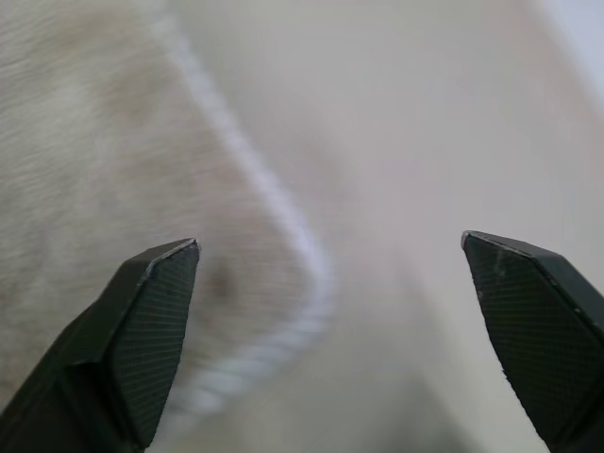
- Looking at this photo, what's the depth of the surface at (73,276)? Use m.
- The camera is 0.100 meters from the surface at (73,276).
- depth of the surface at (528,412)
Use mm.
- Estimated at 74 millimeters.
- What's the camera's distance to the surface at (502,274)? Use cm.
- About 8.4 centimeters.
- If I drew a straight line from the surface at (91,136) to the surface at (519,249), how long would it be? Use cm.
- approx 12.4 centimeters
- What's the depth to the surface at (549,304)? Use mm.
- Close to 68 millimeters.
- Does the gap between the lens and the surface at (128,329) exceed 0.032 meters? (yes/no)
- Yes.
